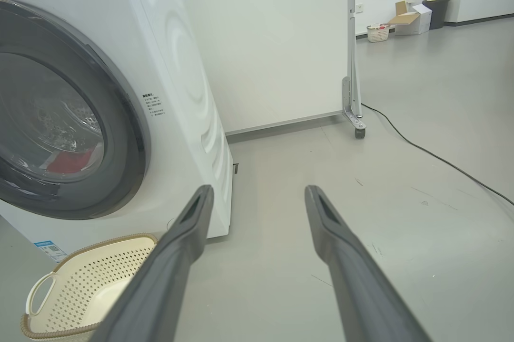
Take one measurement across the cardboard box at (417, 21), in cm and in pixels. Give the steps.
True span: about 35.9 cm
Edge pixels: (395, 17), (430, 24)
Apparent span = sqrt((430 - 395)^2 + (24 - 17)^2) = 36 px
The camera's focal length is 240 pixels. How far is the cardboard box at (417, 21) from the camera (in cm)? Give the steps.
Depth = focal length * true span / apparent span = 240 * 35.9 / 36 = 239.3 cm
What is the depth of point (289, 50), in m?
0.91
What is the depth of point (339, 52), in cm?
91.7
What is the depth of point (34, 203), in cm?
50.6
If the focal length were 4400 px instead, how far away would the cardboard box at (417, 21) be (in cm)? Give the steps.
Depth = focal length * true span / apparent span = 4400 * 35.9 / 36 = 4387.8 cm
